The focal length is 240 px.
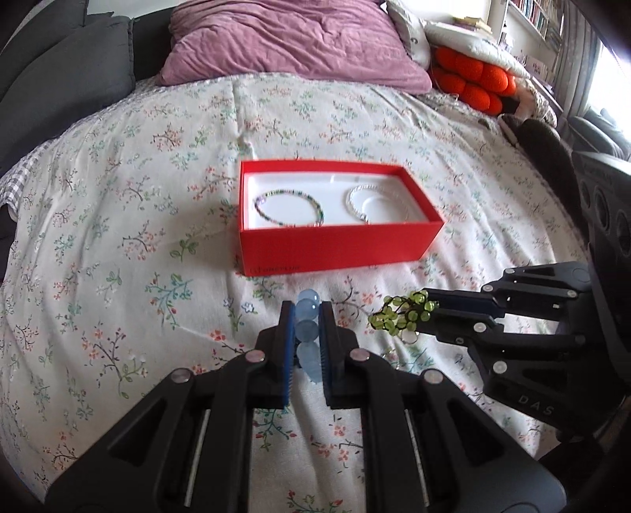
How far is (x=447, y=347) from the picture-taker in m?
0.181

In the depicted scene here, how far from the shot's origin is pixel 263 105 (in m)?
0.345

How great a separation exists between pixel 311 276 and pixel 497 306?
148mm

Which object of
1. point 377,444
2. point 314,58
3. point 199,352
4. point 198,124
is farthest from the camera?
point 314,58

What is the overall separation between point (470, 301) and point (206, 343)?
180 mm

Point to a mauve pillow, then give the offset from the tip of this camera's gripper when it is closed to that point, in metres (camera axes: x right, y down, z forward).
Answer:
[292,43], offset (-0.033, -0.571, 0.338)

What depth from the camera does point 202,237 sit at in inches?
8.42

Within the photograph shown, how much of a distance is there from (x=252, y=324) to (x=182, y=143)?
289 millimetres

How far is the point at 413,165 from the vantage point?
1.119 ft

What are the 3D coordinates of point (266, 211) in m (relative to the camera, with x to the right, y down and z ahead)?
(-0.032, -0.030, 0.197)

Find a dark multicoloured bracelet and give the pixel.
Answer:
[290,207]

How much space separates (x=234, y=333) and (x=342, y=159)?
0.258 m

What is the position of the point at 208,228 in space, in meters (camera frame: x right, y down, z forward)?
(-0.093, -0.019, 0.221)

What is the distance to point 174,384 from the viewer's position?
2.42 inches

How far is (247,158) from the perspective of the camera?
0.290 m

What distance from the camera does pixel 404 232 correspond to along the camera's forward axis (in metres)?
0.192

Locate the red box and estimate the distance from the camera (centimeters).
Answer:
(335, 244), 18.8 centimeters

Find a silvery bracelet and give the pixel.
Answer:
(368, 203)

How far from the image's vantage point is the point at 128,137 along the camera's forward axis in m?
0.291

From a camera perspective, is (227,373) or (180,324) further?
(180,324)

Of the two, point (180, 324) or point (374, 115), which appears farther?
point (374, 115)
